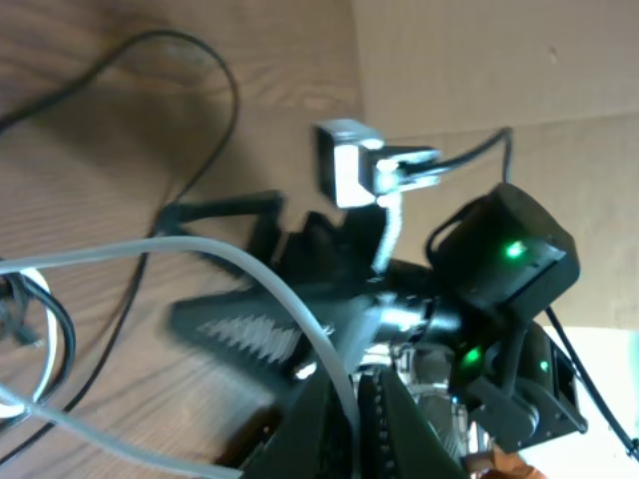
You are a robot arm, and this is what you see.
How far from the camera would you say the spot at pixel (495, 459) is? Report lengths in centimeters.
28.2 cm
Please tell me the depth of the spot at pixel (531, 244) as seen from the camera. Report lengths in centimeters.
22.3 cm
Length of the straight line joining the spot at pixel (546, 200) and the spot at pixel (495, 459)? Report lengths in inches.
24.8 in
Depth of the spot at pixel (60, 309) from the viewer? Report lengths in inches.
12.4 in
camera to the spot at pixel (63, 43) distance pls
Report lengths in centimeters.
32.7 cm
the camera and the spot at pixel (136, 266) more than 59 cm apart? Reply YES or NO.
NO
